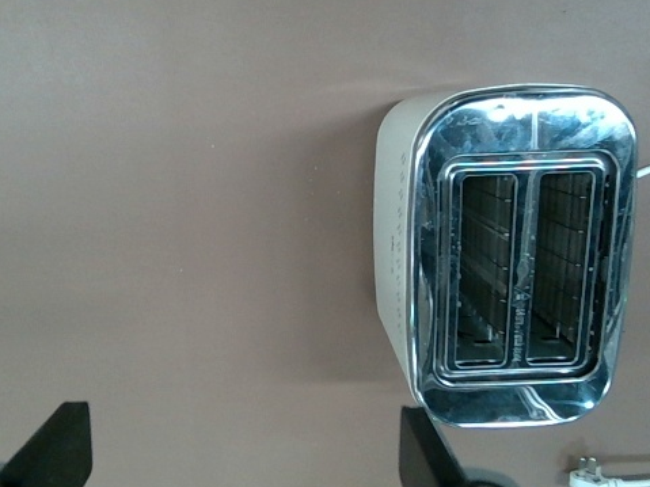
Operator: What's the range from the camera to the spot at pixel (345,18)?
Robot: Measured from the camera, the spot at pixel (345,18) is 19 inches away.
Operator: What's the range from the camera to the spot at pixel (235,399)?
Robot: Measured from the camera, the spot at pixel (235,399) is 23 inches away.
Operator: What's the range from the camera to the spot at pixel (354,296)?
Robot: Measured from the camera, the spot at pixel (354,296) is 22 inches away.
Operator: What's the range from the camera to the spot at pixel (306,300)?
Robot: Measured from the camera, the spot at pixel (306,300) is 22 inches away.
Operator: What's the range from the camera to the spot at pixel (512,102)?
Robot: Measured from the camera, the spot at pixel (512,102) is 14 inches away.
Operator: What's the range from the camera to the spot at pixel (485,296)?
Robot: Measured from the camera, the spot at pixel (485,296) is 17 inches away.
